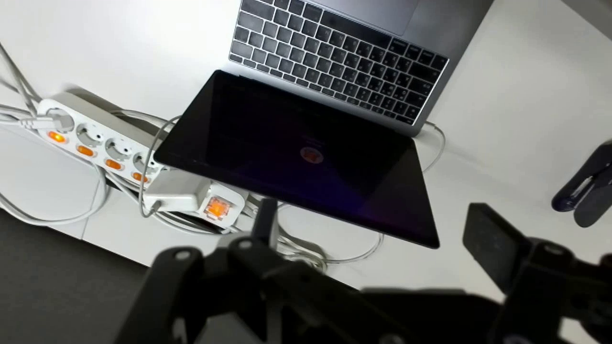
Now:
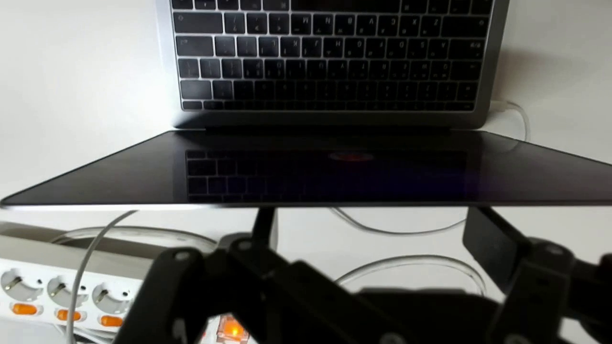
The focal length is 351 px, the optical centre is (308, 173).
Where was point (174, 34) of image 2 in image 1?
[239, 9]
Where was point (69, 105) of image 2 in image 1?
[154, 28]
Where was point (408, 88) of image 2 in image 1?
[376, 97]
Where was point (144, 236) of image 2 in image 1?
hidden
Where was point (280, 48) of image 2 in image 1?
[305, 43]
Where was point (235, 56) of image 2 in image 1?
[274, 38]
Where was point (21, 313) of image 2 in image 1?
[82, 153]
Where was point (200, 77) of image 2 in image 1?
[247, 43]
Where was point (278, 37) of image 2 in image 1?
[306, 36]
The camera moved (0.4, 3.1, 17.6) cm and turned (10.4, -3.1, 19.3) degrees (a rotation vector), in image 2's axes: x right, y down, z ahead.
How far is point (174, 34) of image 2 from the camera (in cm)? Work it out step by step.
Match in image 1: (239, 9)
Lens distortion: small
Without the rotation = (239, 9) rotated by (-10.4, 3.1, -19.3) degrees = (225, 108)
Parallax in y = 108 - 34 = 74 px
Pixels from centre = 108 - 173 = -65 px
Depth = (focal length · move down - pixels from centre · move ahead) / parallax = (351 · 3.1 - (-65) · 17.6) / 74 = (1088.1 - (-1144)) / 74 = 2232.1 / 74 = 30.2 cm
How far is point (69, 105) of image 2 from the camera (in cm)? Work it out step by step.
Match in image 1: (154, 28)
Lens distortion: small
Without the rotation = (154, 28) rotated by (-10.4, 3.1, -19.3) degrees = (156, 150)
Parallax in x = 156 - 69 = 87 px
Pixels from centre = 156 - 308 = -152 px
Depth = (focal length · move right - pixels from centre · move ahead) / parallax = (351 · 0.4 - (-152) · 17.6) / 87 = (140.4 - (-2675.2)) / 87 = 2815.6 / 87 = 32.4 cm
